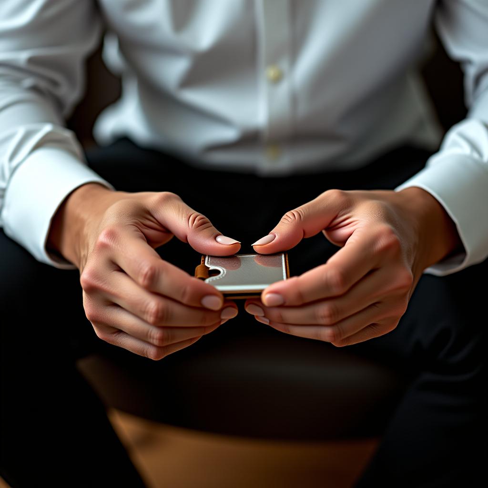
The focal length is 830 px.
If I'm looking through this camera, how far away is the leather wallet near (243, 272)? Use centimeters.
Roughly 61.6 centimeters
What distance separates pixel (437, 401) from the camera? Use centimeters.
Roughly 76.7 centimeters
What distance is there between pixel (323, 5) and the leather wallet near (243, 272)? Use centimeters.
Roughly 36.4 centimeters
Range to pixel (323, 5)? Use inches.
Roughly 33.5 inches
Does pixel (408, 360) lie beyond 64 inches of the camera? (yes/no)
No
